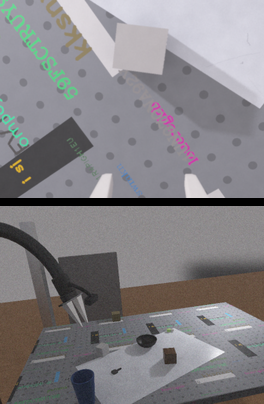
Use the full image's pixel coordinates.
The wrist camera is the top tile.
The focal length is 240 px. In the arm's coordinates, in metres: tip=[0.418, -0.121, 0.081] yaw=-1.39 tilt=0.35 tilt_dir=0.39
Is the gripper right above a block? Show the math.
Block: at (140, 48)
Where the gripper would land: (158, 110)
Gap right in the picture ~ -0.012 m
Gap up in the picture ~ 0.060 m
Picture right, in the arm's axes = (cos(yaw), sin(yaw)) = (cos(-1.39), sin(-1.39)) = (0.180, -0.984)
Picture up, in the arm's axes = (-sin(yaw), cos(yaw)) = (0.984, 0.180)
Move = gap right * picture right + gap up * picture up = -0.012 * (0.180, -0.984) + 0.060 * (0.984, 0.180) = (0.057, 0.023) m
Goal = tip + move = (0.418, -0.121) + (0.057, 0.023) = (0.475, -0.098) m
Length of the move = sqrt(0.057**2 + 0.023**2) = 0.061 m
Lined up (within 0.02 m)? 0.061 >= 0.02, so no
